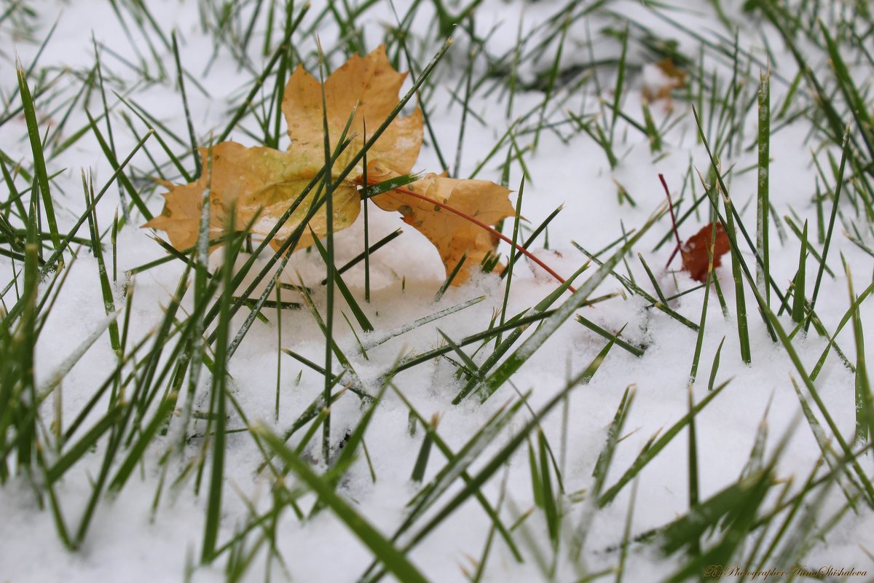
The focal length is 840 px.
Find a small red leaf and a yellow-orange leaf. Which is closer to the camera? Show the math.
Small red leaf: pixel (700, 251), depth: about 27.1 cm
Yellow-orange leaf: pixel (305, 161), depth: about 24.3 cm
Comparison: 24.3 < 27.1
Answer: yellow-orange leaf
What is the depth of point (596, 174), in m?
0.335
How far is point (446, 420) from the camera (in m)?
0.215
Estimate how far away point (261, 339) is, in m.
0.237
